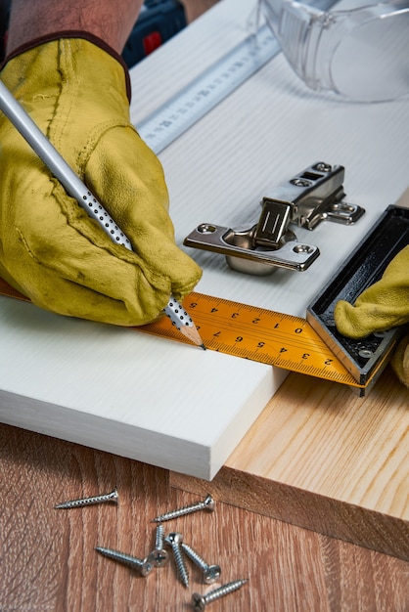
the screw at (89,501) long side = 2.7cm.
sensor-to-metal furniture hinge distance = 67.1cm.
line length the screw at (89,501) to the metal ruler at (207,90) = 36.6cm.
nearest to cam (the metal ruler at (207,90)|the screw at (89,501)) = The screw.
